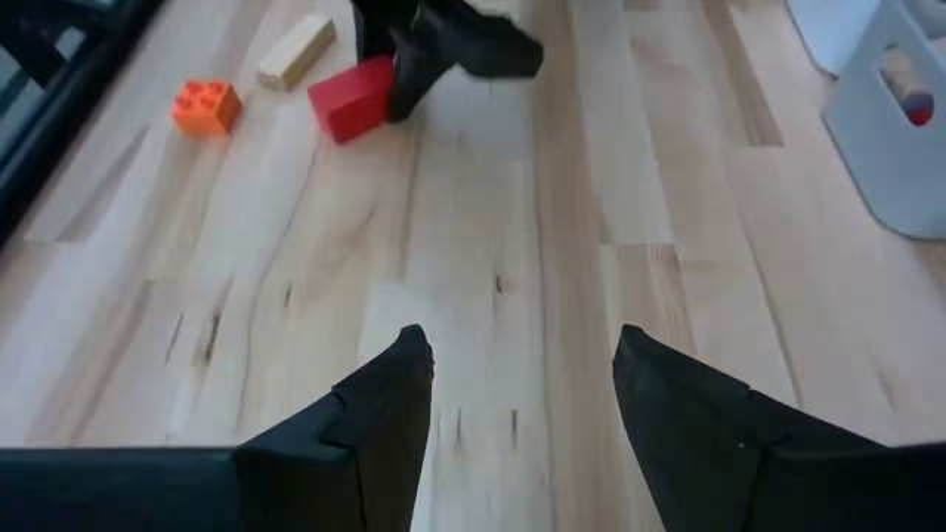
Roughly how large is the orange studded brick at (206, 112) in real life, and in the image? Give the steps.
Real size ≈ 3.9 cm
Edges: (206, 80), (206, 136)
Size in pixels = 136 - 80 = 56 px
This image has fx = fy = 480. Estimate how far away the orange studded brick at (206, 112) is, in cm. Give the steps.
Distance = focal length × real size / size in pixels = 480 × 3.9 / 56 = 33.4 cm
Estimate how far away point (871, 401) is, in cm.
22.9
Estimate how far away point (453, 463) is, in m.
0.220
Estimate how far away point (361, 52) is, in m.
0.325
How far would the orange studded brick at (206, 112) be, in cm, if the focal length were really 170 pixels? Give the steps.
Distance = focal length × real size / size in pixels = 170 × 3.9 / 56 = 11.8 cm
